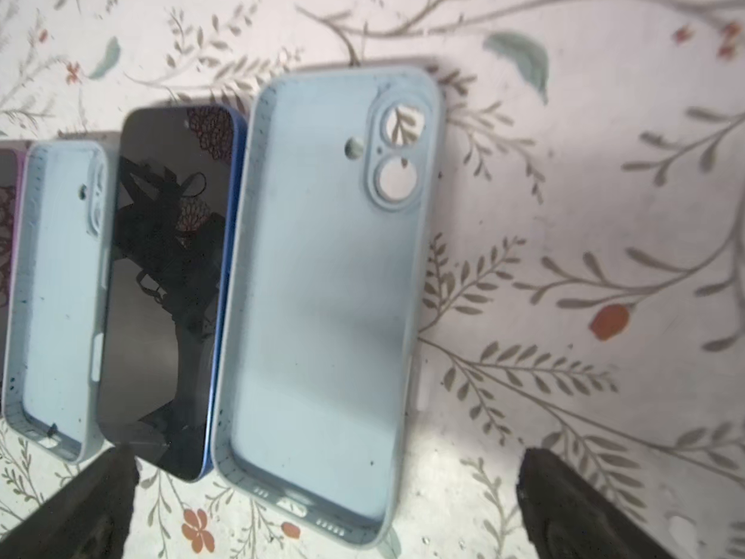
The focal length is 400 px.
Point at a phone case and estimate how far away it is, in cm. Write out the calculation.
Position in the image: (328, 260)
Endpoints: (297, 517), (352, 69)
Size in the image = √((352 - 297)² + (517 - 69)²) = 451 px
Physical size ≈ 15.8 cm
Distance from the camera = focal length · physical size / size in the image = 400 · 15.8 / 451 = 14.0 cm
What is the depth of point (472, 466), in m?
0.127
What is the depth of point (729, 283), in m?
0.102
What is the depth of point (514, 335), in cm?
12.3
